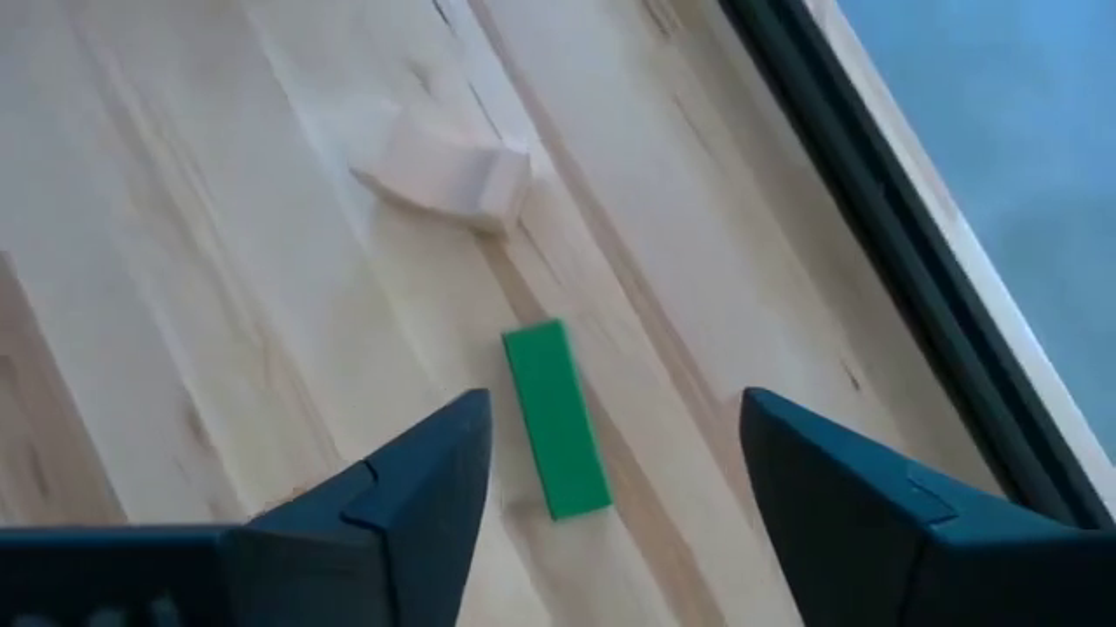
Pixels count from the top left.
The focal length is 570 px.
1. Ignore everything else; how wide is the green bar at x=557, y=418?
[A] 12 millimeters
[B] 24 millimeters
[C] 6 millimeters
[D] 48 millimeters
B
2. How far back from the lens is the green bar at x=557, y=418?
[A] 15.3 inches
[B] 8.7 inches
B
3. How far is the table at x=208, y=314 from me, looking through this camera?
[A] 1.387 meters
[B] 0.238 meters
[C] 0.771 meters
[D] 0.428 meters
B
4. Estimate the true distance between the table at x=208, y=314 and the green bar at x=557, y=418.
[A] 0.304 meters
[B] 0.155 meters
B
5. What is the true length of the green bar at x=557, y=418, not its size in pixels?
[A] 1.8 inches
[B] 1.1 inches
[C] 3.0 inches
C
